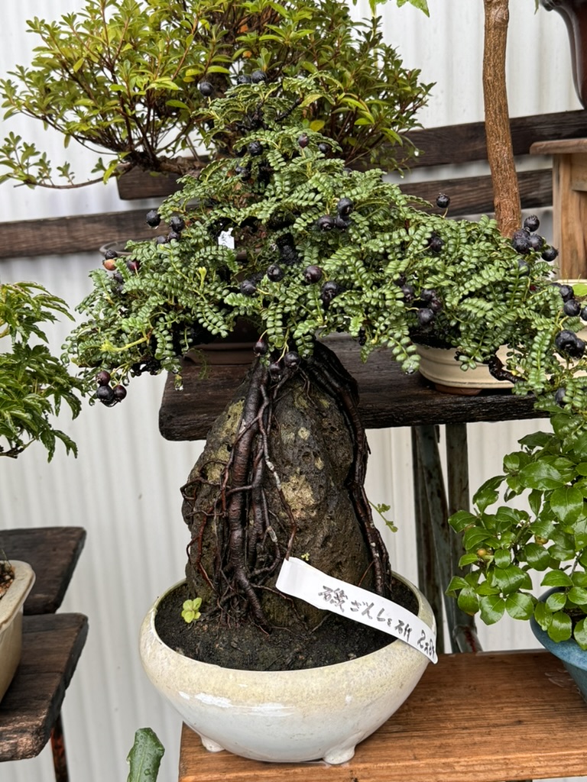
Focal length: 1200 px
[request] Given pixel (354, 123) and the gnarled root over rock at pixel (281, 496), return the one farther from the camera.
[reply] Pixel (354, 123).
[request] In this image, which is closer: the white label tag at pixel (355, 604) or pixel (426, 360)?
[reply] The white label tag at pixel (355, 604).
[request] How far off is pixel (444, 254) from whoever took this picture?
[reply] 66.0 cm.
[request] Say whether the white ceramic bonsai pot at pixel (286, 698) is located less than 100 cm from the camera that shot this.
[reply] Yes.
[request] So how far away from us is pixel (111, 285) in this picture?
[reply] 70.1 cm.
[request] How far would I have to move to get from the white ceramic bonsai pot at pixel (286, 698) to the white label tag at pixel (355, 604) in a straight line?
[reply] 6.6 cm.
